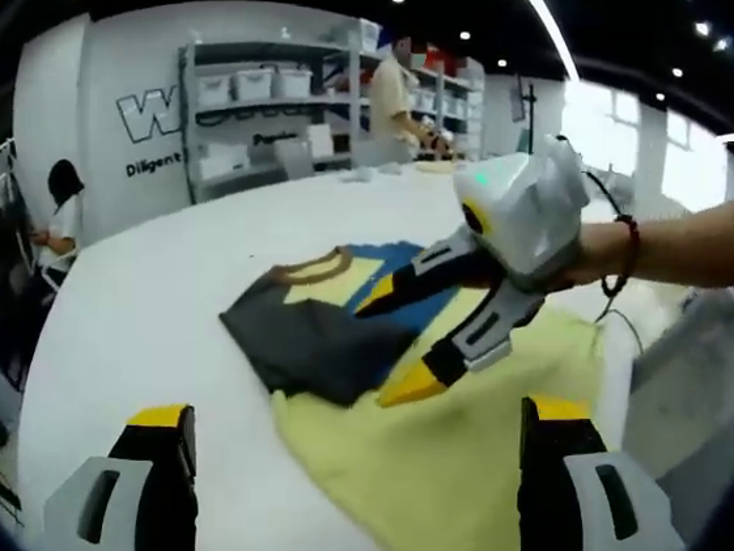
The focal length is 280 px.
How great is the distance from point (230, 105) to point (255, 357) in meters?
2.036

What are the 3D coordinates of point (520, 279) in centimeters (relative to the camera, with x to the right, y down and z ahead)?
(9.4, 0.2, 15.2)

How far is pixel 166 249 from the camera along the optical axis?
512 millimetres

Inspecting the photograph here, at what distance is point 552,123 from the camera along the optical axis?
3.984 metres

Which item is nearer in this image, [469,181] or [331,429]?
[469,181]

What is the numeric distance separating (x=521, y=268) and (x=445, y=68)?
5142mm

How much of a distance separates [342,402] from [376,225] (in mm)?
441

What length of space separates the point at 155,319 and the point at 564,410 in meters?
0.433

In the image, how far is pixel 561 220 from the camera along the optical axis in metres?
0.117

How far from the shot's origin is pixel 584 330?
285mm

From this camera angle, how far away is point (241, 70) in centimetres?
194.3

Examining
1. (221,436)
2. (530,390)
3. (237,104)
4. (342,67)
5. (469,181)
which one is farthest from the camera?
(342,67)

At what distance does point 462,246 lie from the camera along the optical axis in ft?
0.690

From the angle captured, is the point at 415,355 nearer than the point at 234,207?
Yes

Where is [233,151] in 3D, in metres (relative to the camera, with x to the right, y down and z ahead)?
(-1.104, -1.043, 1.967)

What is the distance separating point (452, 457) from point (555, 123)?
6.120 metres

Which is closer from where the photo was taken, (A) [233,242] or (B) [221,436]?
(B) [221,436]

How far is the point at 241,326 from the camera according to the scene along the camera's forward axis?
11.63 inches

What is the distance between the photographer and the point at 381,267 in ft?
1.390

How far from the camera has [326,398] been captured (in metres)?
0.220

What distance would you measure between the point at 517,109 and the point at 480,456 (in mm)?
2246

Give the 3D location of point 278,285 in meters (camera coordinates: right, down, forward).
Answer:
(-0.123, 0.014, 0.372)

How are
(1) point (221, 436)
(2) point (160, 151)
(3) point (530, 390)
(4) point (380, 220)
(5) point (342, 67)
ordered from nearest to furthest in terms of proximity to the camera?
(1) point (221, 436)
(3) point (530, 390)
(4) point (380, 220)
(2) point (160, 151)
(5) point (342, 67)
